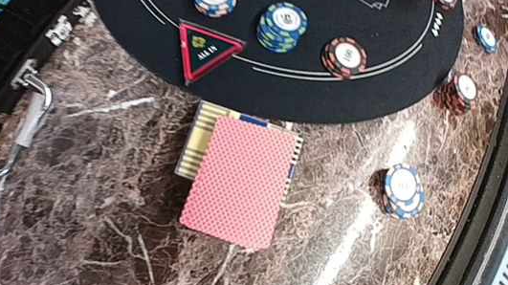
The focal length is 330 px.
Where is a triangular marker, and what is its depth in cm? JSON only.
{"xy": [207, 49], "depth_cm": 28.8}
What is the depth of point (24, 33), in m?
0.27
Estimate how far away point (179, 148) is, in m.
0.28
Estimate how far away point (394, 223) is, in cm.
27.9
